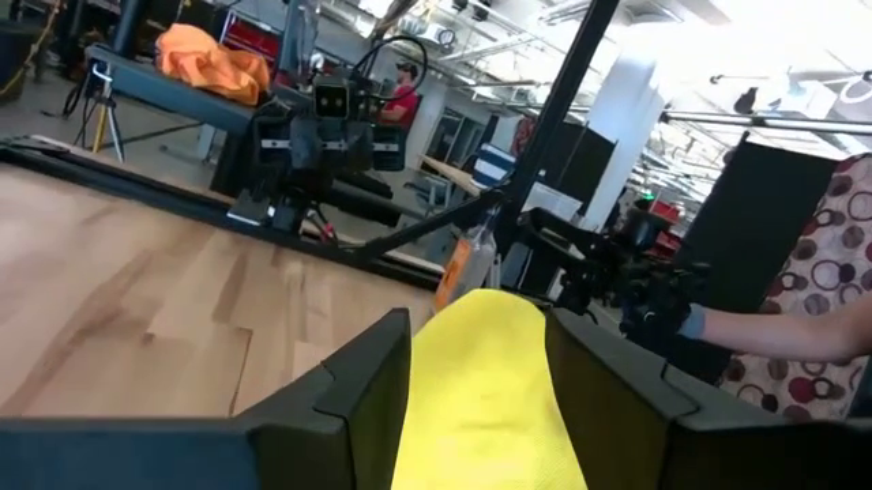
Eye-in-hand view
Along where the gripper points, the separation between its tips and the yellow towel at (485,440) is 15 centimetres.
The left/right gap between the gripper fingers and the yellow towel at (485,440) measures 2 centimetres to the right.
To face the yellow towel at (485,440) head-on, the arm should shift in its camera frame down.
